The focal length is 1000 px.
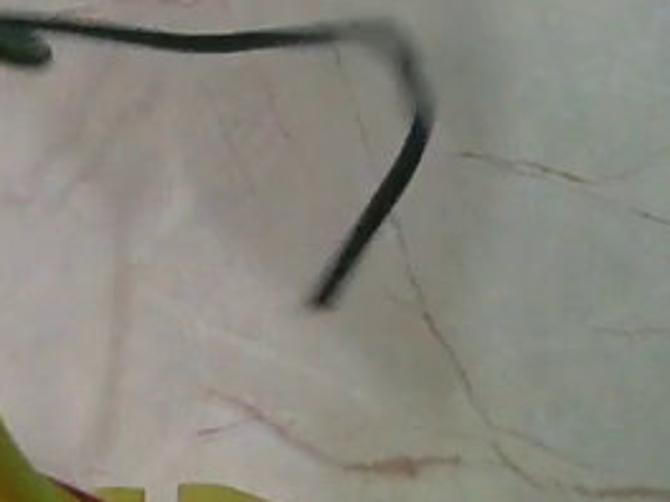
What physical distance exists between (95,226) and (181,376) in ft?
0.069

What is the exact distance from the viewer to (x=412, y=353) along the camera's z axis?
9.9 cm

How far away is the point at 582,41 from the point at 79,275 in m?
0.064

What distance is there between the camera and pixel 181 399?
0.374 ft

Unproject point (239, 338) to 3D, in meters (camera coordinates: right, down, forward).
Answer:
(-0.011, 0.009, 0.109)

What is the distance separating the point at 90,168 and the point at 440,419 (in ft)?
0.165

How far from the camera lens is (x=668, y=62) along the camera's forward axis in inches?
3.36

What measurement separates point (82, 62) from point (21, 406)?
0.151 feet

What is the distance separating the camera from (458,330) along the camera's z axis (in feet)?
0.317

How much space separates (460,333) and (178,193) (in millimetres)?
35

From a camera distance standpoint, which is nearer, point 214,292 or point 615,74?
point 615,74

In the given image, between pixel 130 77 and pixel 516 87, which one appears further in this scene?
pixel 130 77

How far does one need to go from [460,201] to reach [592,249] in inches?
0.48

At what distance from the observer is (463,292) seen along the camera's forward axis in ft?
0.315

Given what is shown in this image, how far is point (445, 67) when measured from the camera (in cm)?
9.4

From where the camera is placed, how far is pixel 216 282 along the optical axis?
110 mm

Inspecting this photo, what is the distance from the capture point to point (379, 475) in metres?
0.102

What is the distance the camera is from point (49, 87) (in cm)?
12.0

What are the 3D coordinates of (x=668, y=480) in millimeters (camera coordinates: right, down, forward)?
(26, 18, 89)

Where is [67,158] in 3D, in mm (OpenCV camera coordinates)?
(-33, -11, 120)
